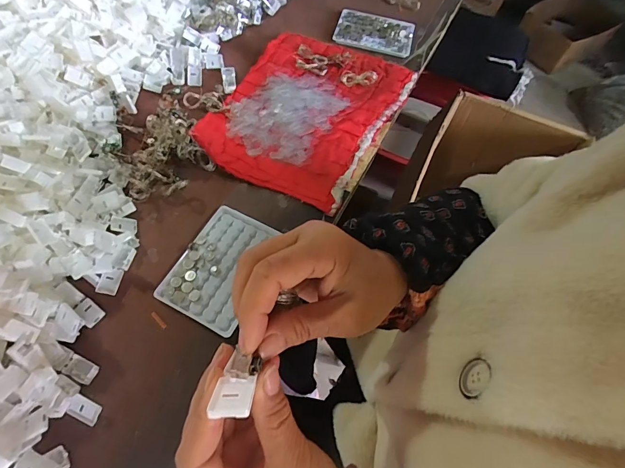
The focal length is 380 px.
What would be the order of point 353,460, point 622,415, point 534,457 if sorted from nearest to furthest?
point 622,415
point 534,457
point 353,460

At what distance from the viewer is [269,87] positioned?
546 millimetres

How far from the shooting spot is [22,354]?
315 millimetres

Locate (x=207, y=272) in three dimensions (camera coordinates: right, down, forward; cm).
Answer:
(-11.4, 4.1, 40.7)

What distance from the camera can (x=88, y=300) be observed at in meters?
0.385

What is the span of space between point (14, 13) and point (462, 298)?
1.946ft

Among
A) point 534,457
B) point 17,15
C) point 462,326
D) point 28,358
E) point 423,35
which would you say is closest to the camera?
point 534,457

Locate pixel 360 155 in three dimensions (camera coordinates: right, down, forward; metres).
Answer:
(0.064, -0.107, 0.505)

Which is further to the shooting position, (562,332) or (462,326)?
(462,326)

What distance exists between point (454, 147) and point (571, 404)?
36.09 inches

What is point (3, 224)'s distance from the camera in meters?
0.343

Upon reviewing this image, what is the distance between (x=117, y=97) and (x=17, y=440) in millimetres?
391

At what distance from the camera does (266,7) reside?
63.2cm

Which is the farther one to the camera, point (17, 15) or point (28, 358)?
point (17, 15)

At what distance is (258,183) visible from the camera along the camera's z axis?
0.472m

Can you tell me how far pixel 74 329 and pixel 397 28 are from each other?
64.3 centimetres

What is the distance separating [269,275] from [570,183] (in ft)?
0.648

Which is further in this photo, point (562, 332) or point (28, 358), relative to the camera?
point (28, 358)

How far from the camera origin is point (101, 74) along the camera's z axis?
49.7 centimetres

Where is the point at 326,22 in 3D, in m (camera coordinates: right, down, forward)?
(0.025, -0.394, 0.689)

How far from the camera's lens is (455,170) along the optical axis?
1.047 metres

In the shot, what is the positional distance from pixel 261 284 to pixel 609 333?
0.555 ft

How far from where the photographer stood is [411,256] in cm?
26.1
